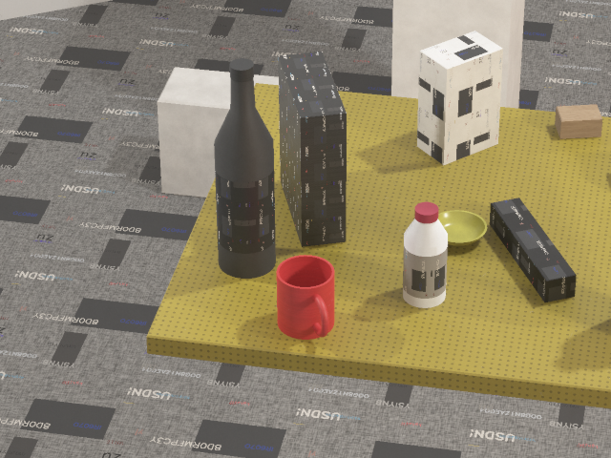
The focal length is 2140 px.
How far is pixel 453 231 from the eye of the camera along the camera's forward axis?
2871 mm

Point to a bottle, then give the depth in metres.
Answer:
(244,182), 2.706 metres

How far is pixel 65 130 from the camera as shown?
4850 millimetres

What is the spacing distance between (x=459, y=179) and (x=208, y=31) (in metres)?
2.321

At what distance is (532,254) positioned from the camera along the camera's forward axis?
277.1 cm

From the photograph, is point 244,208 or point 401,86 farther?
point 401,86

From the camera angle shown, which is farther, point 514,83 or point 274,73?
point 274,73

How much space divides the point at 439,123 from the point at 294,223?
0.865 feet

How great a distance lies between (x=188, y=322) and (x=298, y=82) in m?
0.353

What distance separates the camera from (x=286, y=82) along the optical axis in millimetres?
2816

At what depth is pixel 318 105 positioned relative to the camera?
2.759 meters

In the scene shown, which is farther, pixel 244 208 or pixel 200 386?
pixel 200 386

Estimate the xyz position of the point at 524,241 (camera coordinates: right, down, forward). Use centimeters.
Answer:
(28.7, 1.7, 279.4)

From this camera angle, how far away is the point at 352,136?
3.078 meters

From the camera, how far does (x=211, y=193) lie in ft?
9.708

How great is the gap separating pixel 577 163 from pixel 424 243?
0.422m

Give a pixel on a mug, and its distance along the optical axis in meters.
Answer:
(305, 297), 2.645 meters

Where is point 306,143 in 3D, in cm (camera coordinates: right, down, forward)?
(0.2, -11.0, 275.9)

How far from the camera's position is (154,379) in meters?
4.100
